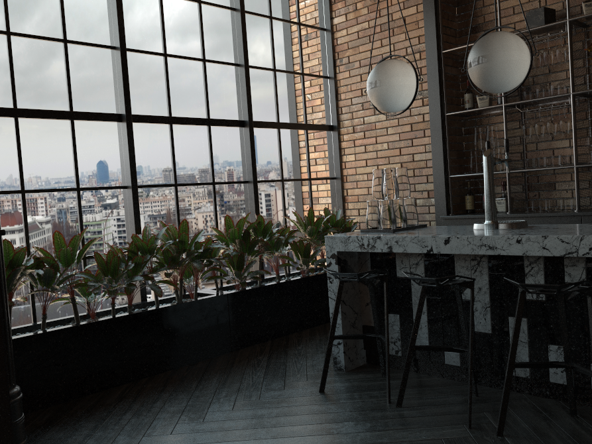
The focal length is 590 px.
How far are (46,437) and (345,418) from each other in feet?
5.15

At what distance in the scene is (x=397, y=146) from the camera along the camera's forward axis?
5.75 metres

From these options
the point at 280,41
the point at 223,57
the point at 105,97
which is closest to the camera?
the point at 105,97

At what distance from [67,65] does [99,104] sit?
1.13 feet

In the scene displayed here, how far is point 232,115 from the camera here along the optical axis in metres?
5.36

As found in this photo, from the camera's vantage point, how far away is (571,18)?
453cm

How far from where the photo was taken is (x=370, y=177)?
237 inches

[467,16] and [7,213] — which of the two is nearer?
[7,213]

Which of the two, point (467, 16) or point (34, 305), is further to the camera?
point (467, 16)

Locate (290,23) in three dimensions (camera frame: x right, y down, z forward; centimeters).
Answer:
(-5, -199, 589)

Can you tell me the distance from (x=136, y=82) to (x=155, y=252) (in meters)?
1.47

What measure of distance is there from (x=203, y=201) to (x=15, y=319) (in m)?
1.77

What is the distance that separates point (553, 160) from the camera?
4742 millimetres

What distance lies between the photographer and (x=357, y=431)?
9.48 feet

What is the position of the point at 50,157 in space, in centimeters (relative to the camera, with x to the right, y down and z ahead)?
(-174, -46, 420)

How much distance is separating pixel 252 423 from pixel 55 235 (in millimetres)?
1799

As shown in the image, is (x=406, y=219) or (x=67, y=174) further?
(x=67, y=174)

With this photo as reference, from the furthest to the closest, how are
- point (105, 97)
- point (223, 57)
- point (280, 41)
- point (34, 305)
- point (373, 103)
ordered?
point (280, 41), point (223, 57), point (105, 97), point (34, 305), point (373, 103)

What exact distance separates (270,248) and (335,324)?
5.38 feet

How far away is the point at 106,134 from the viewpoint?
4500 mm

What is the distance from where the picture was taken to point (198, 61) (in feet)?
16.7

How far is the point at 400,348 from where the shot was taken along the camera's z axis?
377 centimetres

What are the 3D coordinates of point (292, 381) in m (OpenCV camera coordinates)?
(-0.02, 1.01, 3.74)
